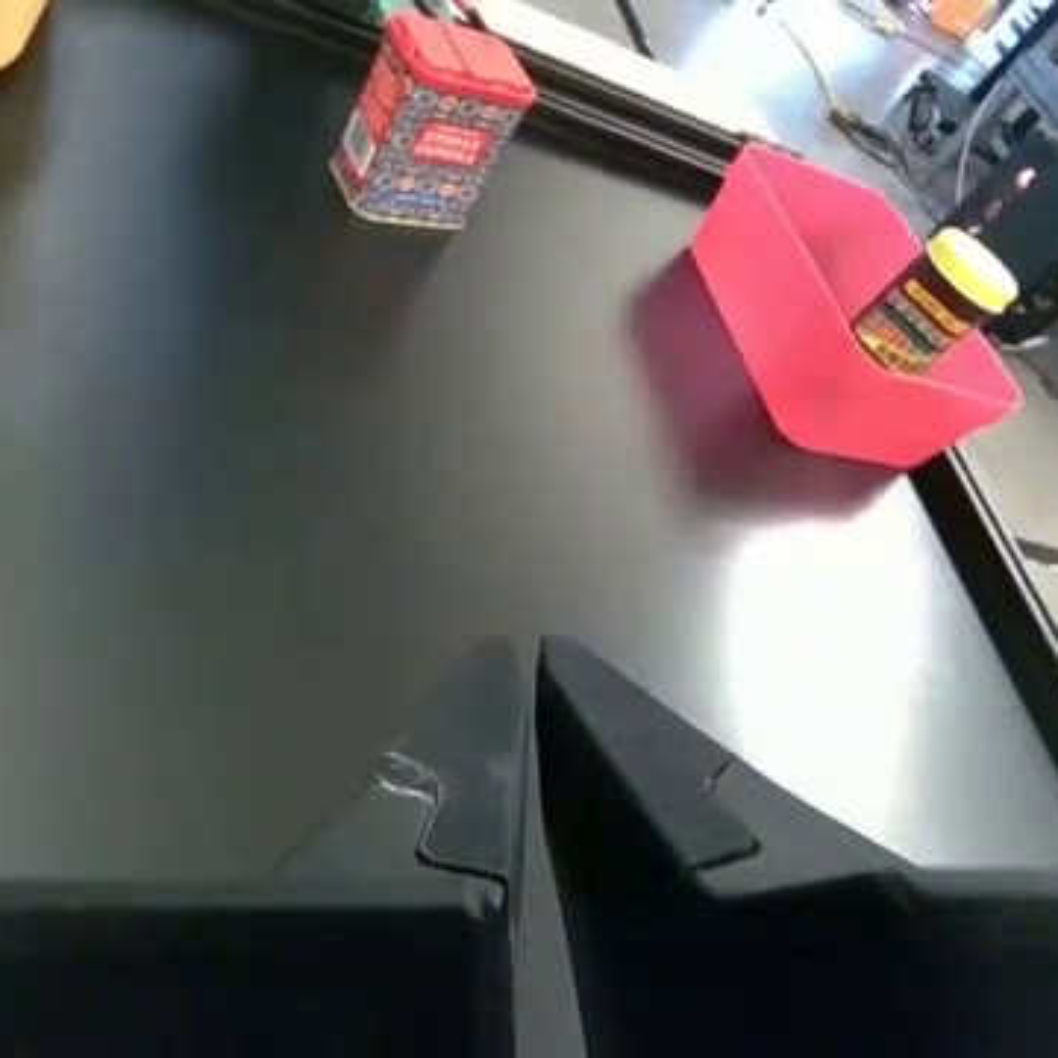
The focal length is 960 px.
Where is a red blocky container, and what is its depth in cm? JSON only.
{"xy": [786, 254], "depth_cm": 50.9}
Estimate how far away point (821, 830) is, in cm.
6.5
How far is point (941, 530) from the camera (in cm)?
52.9
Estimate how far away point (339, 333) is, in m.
0.403
